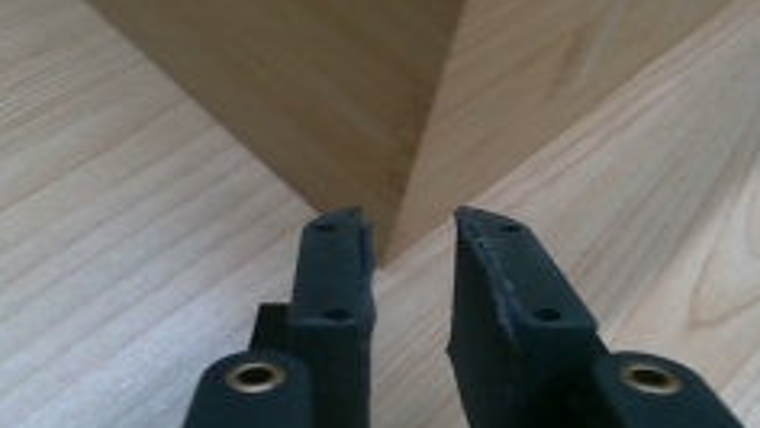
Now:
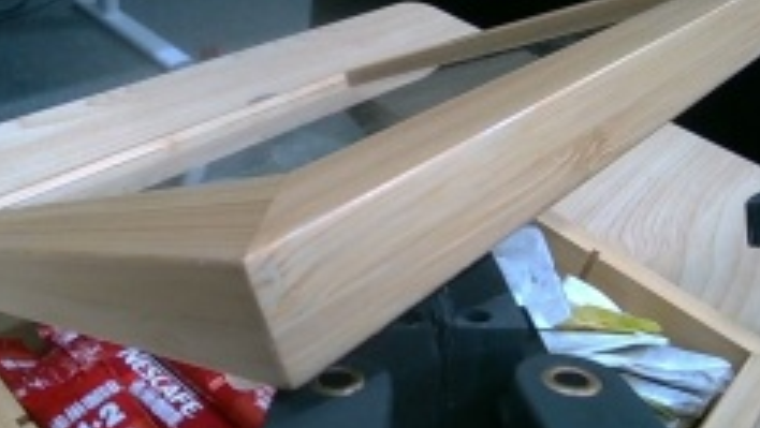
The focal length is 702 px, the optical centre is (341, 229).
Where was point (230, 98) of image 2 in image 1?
out of view
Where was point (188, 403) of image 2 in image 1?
out of view
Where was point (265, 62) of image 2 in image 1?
out of view
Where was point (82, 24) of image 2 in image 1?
out of view
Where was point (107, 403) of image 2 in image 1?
out of view
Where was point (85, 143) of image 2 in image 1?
out of view
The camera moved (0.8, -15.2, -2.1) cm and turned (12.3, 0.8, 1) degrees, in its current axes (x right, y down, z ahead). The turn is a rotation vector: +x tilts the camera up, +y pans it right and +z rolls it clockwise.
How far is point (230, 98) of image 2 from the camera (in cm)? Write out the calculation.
Match in image 1: out of view, so can't triangulate
Depth by eye ≈ 48.3 cm
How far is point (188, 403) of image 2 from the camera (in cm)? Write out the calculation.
Match in image 1: out of view, so can't triangulate
Depth by eye ≈ 20.9 cm
